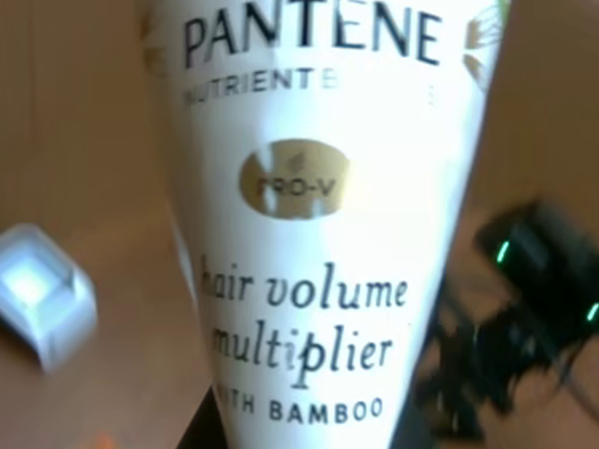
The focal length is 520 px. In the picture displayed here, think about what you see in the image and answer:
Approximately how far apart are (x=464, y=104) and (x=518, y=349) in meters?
0.443

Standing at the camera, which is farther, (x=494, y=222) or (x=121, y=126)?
(x=121, y=126)

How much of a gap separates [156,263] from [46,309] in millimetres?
197

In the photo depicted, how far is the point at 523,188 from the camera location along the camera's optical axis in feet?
3.480

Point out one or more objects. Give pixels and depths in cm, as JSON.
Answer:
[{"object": "Pantene bottle", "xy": [309, 156], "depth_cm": 5.7}]

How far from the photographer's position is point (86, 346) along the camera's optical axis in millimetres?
651

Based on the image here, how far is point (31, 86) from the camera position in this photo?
0.571 meters

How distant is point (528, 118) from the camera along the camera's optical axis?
3.148 ft

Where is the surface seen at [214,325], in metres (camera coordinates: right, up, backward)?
(-0.010, -0.012, -0.064)

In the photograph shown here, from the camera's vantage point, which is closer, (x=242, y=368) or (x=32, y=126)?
(x=242, y=368)

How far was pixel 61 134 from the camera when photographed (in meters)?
0.647

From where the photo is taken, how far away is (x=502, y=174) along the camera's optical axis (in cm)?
106.0

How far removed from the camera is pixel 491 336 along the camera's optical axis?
46.2 centimetres

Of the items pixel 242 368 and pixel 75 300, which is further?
pixel 75 300

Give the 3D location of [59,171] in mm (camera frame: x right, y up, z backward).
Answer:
(-320, 72, -685)

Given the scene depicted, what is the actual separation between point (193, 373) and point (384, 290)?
64.9 cm

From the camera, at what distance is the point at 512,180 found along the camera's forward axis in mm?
1060

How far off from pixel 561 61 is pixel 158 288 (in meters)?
0.759
